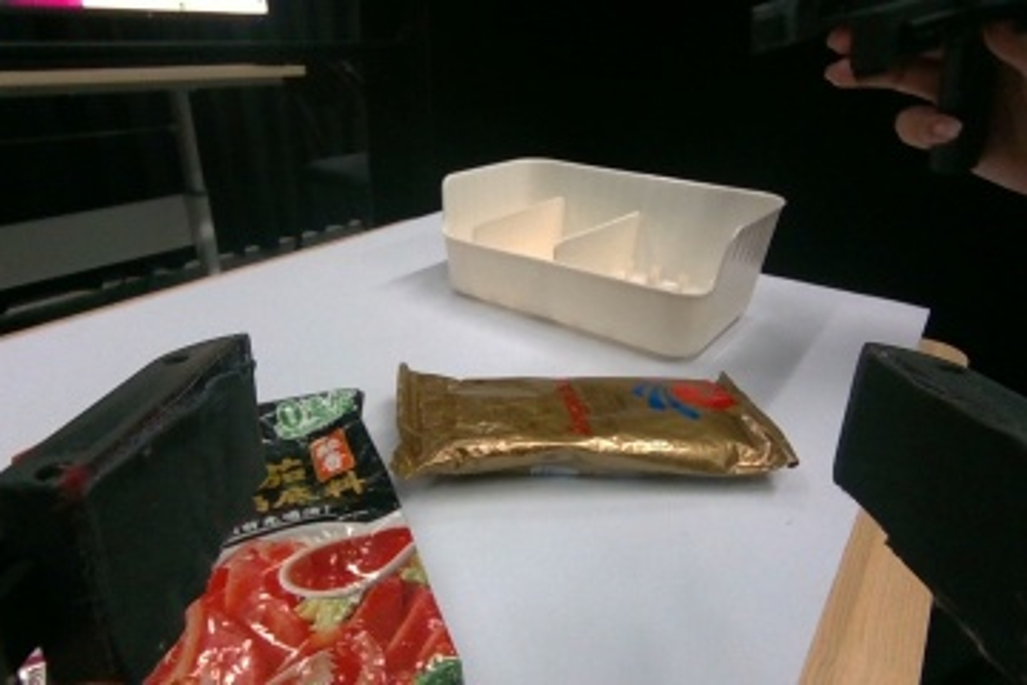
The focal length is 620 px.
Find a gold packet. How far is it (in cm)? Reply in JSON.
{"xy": [571, 423], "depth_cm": 30.3}
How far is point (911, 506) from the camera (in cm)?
8.3
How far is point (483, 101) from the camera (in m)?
1.46
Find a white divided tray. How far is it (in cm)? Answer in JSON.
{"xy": [626, 249], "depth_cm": 52.0}
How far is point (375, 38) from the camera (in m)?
1.48
